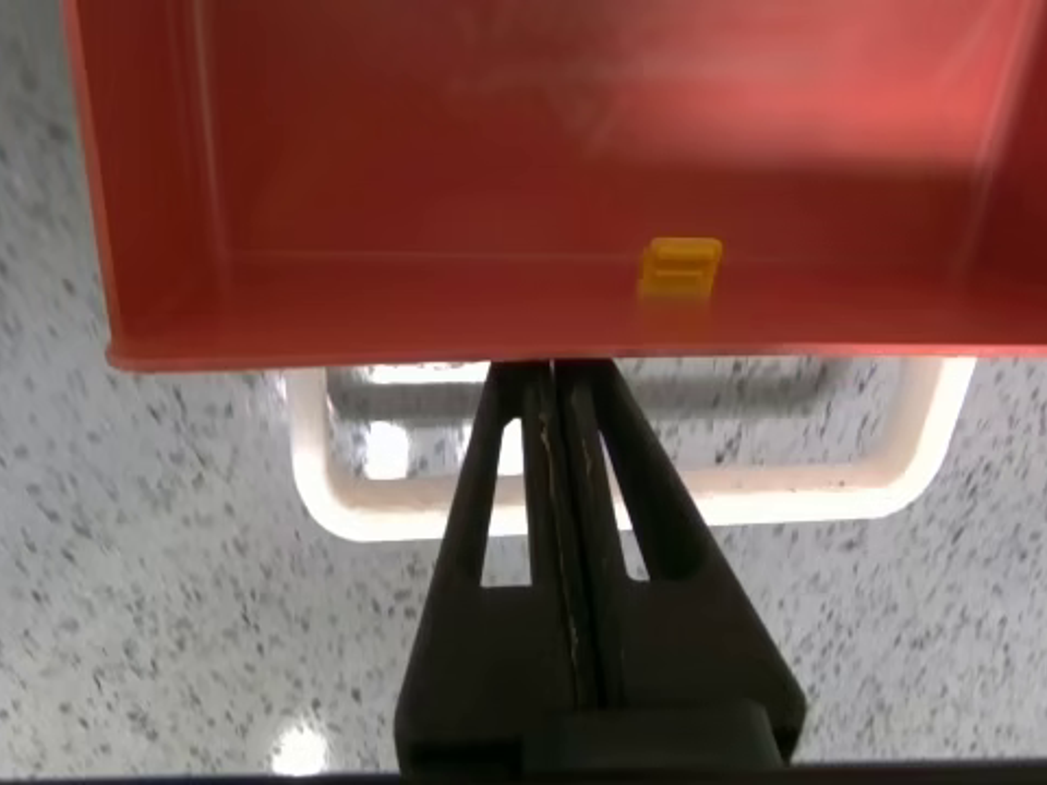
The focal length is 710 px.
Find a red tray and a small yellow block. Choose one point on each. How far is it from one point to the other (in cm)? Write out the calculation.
Red tray: pixel (395, 175), depth ≈ 15.5 cm
Small yellow block: pixel (681, 260), depth ≈ 14.9 cm
Offset across the image ≈ 6.4 cm
Depth offset = 15.5 − 14.9 = 0.6 cm
Straight-line distance = √(offset across the image² + depth offset²) = √(6.4² + 0.6²) = 6.4 cm
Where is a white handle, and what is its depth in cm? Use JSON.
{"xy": [376, 511], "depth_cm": 18.1}
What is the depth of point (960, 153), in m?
0.165
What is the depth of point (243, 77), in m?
0.145
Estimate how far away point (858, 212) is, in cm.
16.8
